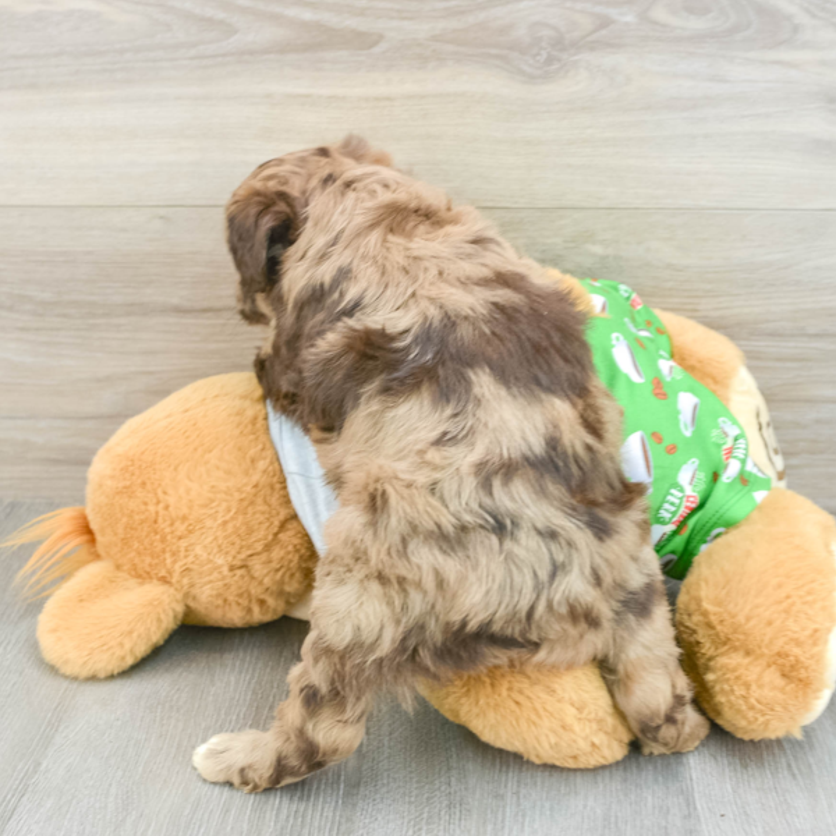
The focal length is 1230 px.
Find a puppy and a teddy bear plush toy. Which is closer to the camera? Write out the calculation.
Puppy: pixel (439, 460), depth ~ 54.0 cm
Teddy bear plush toy: pixel (259, 553), depth ~ 66.3 cm
Compare the depths: 54.0 < 66.3
Closer to the camera: puppy
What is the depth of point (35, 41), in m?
0.703
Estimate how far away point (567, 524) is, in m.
0.549
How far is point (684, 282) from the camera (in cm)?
73.7
